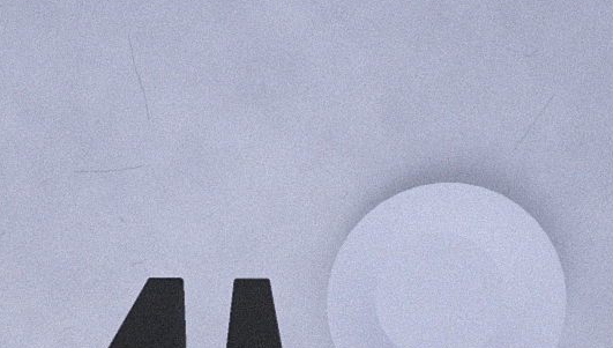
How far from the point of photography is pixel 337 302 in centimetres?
40.8

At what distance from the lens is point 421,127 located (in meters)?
0.427

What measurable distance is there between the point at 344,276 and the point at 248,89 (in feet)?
0.459

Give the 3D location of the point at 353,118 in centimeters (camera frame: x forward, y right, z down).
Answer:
(42.4, 3.2, -3.7)

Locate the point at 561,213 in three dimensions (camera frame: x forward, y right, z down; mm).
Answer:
(436, 174, 27)

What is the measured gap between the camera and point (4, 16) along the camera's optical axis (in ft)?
1.326

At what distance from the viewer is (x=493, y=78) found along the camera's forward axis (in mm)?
430

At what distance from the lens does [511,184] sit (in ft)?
1.420

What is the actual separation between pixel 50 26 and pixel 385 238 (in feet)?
0.865

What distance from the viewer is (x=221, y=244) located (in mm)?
418

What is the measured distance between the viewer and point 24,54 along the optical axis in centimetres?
40.6

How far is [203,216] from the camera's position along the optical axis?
0.417 meters
